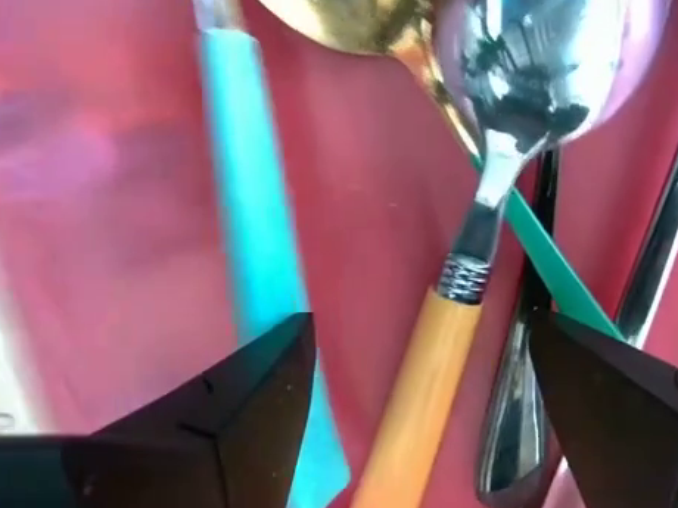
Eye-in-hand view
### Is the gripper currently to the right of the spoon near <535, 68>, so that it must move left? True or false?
False.

